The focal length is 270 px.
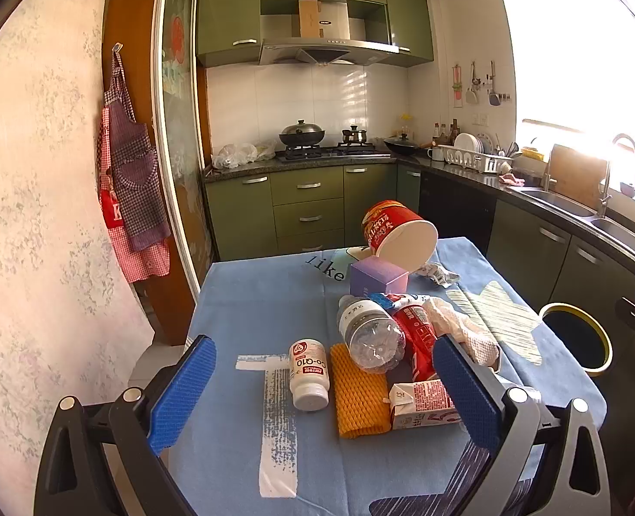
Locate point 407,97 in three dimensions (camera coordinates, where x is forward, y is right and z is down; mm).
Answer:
(1993, 802, -1454)

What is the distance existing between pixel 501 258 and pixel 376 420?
1063 millimetres

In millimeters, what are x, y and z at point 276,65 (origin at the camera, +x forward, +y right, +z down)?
(1657, -319, -1500)

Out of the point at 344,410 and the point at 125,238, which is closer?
the point at 344,410

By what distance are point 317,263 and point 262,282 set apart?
120mm

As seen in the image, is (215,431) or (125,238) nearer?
(215,431)

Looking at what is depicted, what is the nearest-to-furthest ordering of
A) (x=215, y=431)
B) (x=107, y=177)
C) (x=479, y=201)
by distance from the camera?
(x=215, y=431) → (x=107, y=177) → (x=479, y=201)

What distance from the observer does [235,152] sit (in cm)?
169.0

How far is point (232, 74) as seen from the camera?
1612 millimetres

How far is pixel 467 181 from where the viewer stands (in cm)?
110.0

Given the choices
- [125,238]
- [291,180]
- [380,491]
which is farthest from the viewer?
[291,180]

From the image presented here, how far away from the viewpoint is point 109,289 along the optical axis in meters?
0.790

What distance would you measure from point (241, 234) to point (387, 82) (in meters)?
1.781

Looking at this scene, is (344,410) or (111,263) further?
(111,263)

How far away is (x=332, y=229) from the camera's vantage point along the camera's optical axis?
1.808 meters

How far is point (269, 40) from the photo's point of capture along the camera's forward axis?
1216 millimetres

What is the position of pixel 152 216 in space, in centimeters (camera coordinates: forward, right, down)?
(92.6, -67.2, -17.1)

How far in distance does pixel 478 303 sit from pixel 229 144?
6.499 feet

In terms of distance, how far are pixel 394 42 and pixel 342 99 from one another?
0.665 m

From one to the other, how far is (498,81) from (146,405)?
2020 mm

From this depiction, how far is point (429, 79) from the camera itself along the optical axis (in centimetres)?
167.3

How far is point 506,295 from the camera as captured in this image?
1.430 feet

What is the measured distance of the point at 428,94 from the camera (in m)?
1.749
